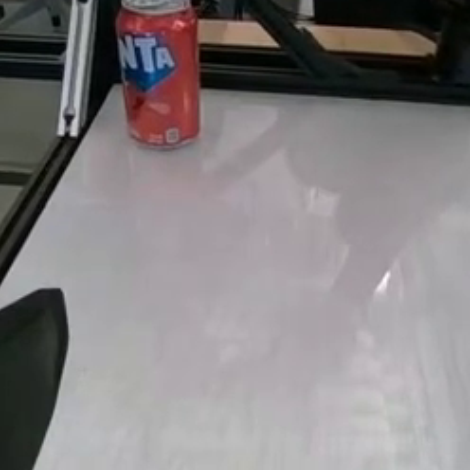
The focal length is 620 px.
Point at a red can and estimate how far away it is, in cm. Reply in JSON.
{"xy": [158, 67], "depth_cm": 48.8}
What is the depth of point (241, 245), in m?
0.44
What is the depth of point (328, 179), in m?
0.51
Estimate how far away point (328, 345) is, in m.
0.37
